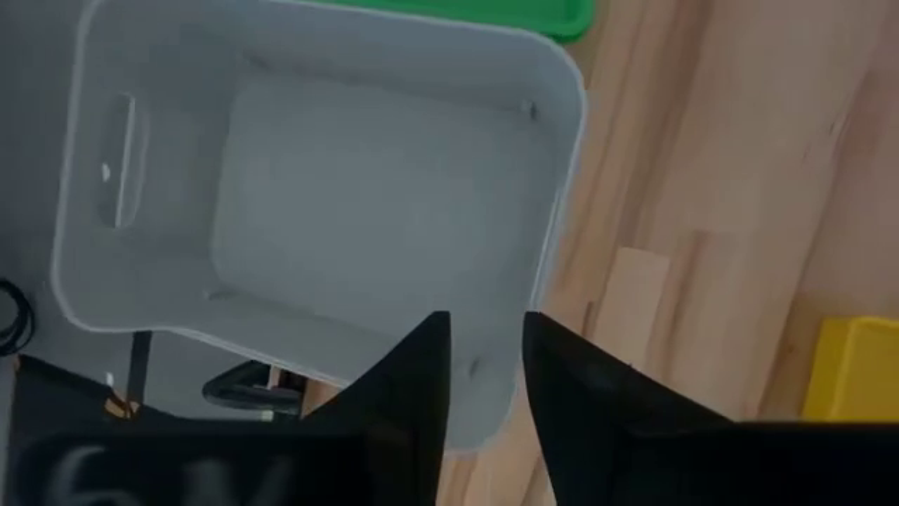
My hand camera: how far up or down to the yellow basket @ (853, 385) from my aim? Measure in meters. Leave out the unit. Positive means down. +0.131
does the tool need to go right to center on the yellow basket Yep.
What distance along the pointing axis separates the jaws from the yellow basket? Measure in meters. Leave out the unit. 0.162
